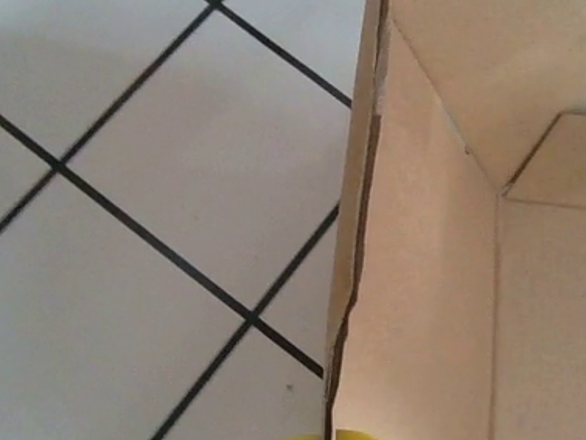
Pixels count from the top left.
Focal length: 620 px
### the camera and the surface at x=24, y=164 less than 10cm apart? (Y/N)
N

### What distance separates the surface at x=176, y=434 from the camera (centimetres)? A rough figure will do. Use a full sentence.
From the lens, the surface at x=176, y=434 is about 23cm away.

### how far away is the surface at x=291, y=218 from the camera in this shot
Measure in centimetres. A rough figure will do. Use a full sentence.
The surface at x=291, y=218 sits 26cm from the camera.

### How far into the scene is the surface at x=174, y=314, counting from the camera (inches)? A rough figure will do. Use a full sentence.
The surface at x=174, y=314 appears at a camera distance of 9in.

